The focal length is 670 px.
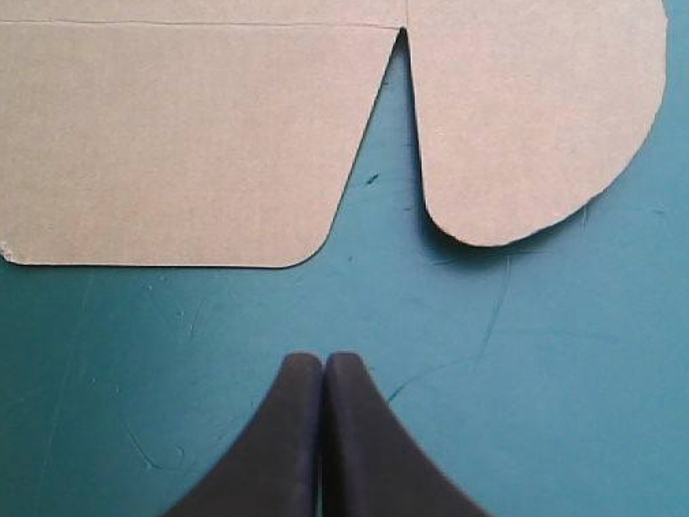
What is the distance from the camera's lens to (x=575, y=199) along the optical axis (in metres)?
0.232

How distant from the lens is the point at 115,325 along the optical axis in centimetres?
22.5

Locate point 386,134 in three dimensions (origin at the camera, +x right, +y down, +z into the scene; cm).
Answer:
(1.5, -4.5, 24.2)

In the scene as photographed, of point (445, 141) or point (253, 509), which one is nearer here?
point (253, 509)

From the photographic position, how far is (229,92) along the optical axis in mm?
244

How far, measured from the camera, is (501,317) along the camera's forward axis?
0.226 m

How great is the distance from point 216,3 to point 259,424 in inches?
8.04

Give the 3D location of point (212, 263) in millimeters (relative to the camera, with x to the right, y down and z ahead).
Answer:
(-45, 2, 228)

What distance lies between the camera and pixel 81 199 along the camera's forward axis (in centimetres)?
23.3

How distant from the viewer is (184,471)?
21.3 cm

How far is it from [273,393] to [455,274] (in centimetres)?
13.7

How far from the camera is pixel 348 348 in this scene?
222mm

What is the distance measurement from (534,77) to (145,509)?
19.5cm

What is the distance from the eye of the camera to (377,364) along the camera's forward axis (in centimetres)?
22.1

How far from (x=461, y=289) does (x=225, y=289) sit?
7.9 cm

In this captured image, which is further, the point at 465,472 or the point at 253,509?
the point at 465,472

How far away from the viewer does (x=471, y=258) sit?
23.1 cm

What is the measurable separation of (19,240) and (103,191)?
1.28 inches

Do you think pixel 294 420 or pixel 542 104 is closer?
pixel 294 420

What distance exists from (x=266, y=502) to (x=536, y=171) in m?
0.184

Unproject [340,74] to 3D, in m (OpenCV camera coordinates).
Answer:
(-0.001, -0.068, 0.246)
